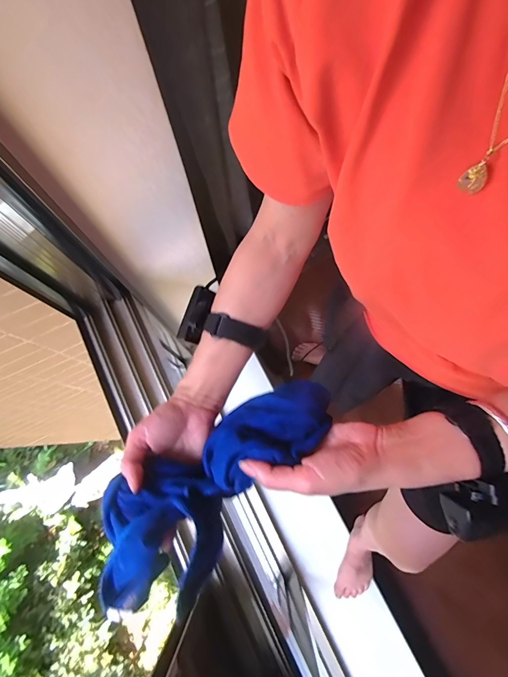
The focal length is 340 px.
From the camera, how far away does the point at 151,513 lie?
297mm

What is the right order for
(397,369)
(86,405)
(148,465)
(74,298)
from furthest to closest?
(86,405) → (74,298) → (397,369) → (148,465)

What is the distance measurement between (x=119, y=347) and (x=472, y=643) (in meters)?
1.47

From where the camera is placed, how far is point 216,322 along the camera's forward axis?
1.227 ft

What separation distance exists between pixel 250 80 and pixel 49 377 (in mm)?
859

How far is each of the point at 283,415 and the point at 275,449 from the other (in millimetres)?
33

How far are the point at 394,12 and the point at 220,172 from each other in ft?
2.86

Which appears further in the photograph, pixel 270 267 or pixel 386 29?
pixel 270 267

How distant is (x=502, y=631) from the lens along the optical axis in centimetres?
111.9

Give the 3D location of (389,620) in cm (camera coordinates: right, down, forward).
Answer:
(35.9, 74.6, 90.0)

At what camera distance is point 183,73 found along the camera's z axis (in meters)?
0.62

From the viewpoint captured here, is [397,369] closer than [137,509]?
No

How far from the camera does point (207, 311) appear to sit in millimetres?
392

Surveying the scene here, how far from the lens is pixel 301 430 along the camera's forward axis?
0.30m

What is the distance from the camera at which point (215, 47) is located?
69.8 centimetres

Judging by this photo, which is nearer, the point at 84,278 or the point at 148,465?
the point at 148,465

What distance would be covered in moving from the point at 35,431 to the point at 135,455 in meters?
1.22

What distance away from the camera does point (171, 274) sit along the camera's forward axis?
0.68m

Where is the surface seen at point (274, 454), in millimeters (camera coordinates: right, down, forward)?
(17, 98, 286)

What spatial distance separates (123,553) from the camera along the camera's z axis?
0.28 m

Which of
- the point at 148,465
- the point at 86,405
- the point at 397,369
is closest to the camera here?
the point at 148,465

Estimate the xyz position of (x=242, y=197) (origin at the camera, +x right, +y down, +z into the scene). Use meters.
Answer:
(-0.038, -0.476, 1.151)
